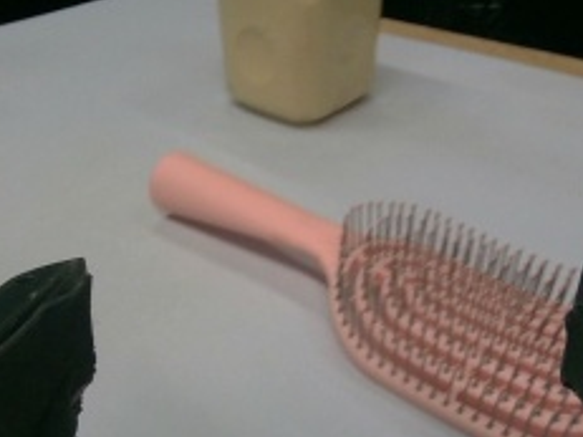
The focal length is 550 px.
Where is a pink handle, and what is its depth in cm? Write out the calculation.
Pixel: (200, 193)
Opposite edges: (239, 233), (259, 187)
Apparent span = sqrt((259 - 239)**2 + (233 - 187)**2) = 50 px
Actual span ~ 2.3 cm
Distance = focal length * actual span / apparent span = 550 * 2.3 / 50 = 25.3 cm
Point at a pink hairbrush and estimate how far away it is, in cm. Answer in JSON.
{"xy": [447, 301], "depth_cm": 19.5}
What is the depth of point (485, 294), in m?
0.197
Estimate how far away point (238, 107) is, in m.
0.374
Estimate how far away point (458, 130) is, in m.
0.338
